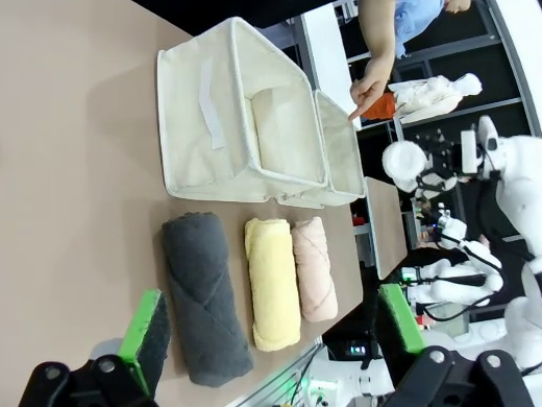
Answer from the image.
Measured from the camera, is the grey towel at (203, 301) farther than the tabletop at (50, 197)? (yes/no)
Yes.
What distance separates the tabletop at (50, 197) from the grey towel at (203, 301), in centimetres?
About 20.2 centimetres apart.
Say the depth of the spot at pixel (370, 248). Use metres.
Maybe 2.294 metres.
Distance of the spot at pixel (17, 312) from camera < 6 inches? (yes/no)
No.
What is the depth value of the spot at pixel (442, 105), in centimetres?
Somewhere near 333.8 centimetres.
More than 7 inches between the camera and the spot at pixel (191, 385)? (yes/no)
Yes.
